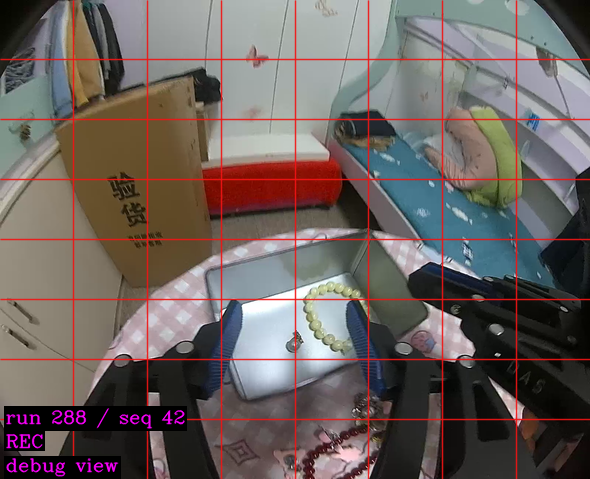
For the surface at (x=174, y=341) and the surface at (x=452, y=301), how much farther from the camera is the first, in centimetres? about 8.0 cm
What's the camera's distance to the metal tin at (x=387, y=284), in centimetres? about 18.7 cm
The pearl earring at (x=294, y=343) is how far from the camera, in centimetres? about 18.6 cm
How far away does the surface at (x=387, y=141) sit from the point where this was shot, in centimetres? about 122.6 cm
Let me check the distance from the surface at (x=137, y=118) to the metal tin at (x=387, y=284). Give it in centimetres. about 67.2 cm
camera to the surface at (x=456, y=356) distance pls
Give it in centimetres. about 18.4 cm
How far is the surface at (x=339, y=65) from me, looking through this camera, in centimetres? about 103.3 cm
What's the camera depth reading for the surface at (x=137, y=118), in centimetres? about 42.5 cm
